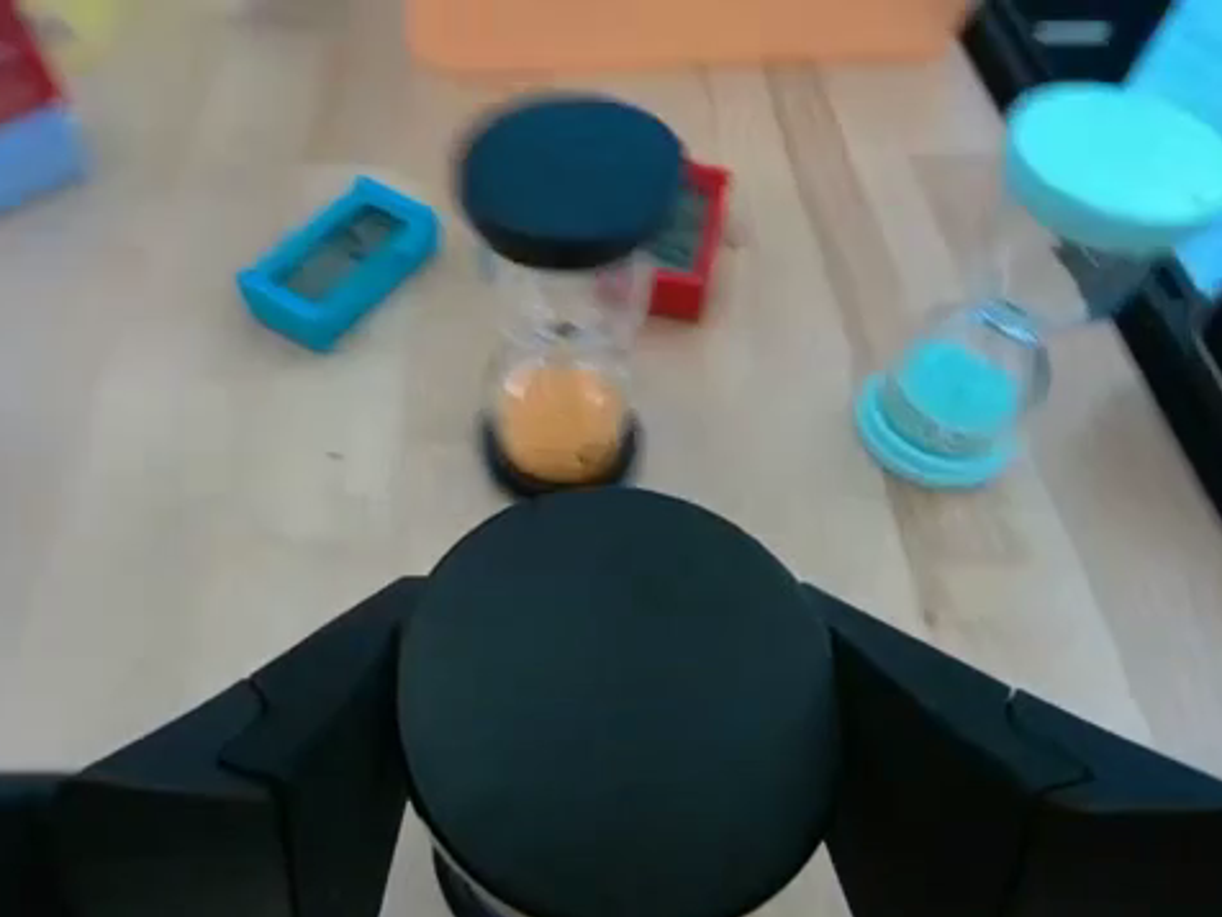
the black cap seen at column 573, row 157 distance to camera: 16.3 cm.
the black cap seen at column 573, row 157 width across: 4.3 cm.
